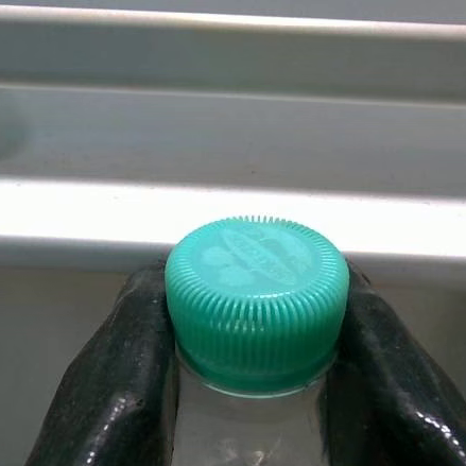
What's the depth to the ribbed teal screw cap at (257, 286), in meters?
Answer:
0.067 meters from the camera.
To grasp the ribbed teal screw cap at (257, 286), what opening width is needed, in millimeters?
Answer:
Looks like 29 millimeters.
